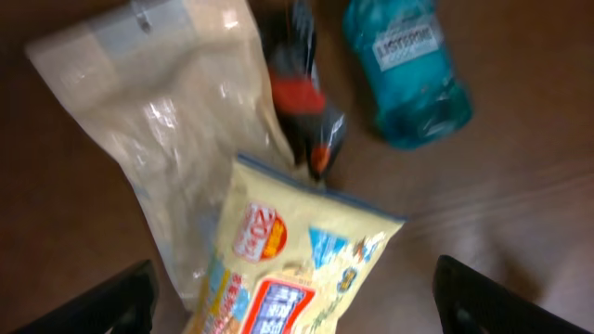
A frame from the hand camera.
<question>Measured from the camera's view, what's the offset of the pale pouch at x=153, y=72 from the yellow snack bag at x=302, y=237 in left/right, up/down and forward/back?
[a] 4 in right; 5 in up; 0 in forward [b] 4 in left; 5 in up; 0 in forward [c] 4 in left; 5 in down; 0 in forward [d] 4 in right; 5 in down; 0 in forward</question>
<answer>b</answer>
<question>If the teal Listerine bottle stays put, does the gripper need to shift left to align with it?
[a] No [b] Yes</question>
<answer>a</answer>
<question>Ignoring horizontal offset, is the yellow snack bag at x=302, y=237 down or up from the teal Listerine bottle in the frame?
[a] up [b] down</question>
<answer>b</answer>
